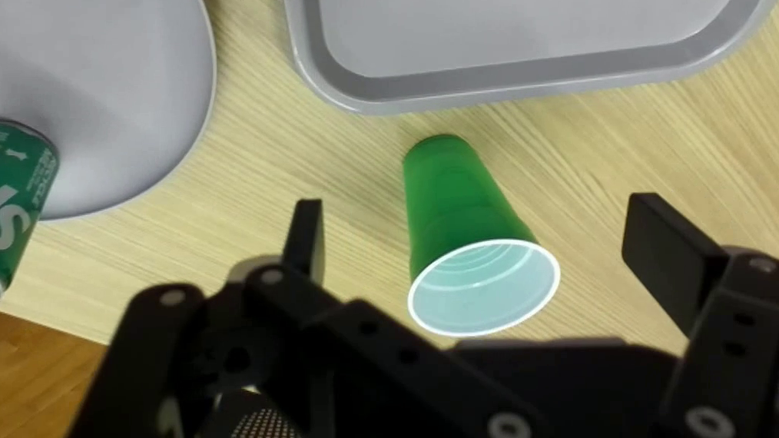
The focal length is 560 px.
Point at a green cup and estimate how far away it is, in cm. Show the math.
Location: (485, 273)
Endpoints: (409, 237), (531, 233)
Span in the image = √((531 - 409)² + (237 - 233)²) = 122 px
Real span ≈ 7.3 cm
Distance = focal length × real span / span in the image = 560 × 7.3 / 122 = 33.5 cm
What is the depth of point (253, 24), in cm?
33.4
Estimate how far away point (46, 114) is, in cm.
35.2
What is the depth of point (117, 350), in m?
0.095
